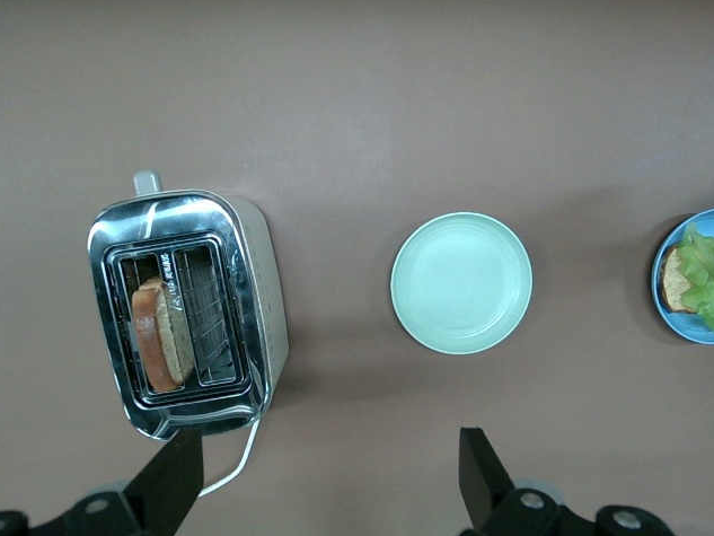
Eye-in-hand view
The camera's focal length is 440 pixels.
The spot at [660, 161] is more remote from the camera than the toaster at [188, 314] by 17.7 cm.
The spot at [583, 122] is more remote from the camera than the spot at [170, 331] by 19.8 cm.
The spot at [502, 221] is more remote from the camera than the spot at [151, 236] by 20.3 cm.
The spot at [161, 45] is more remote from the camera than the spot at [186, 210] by 15.6 cm.
